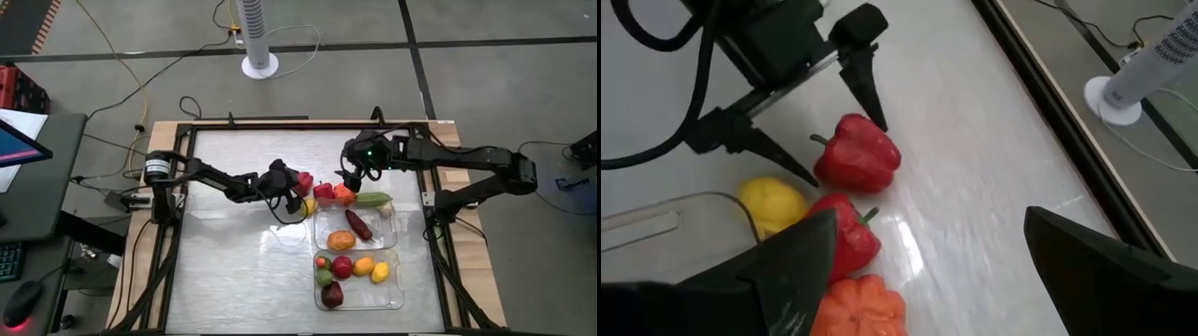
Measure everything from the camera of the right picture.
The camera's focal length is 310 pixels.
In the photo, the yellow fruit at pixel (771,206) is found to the left of the gripper.
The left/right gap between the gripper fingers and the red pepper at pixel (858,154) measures 5.1 cm left.
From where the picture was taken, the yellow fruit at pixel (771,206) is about 26.2 cm away.
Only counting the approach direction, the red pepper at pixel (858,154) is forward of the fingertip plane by 17.3 cm.
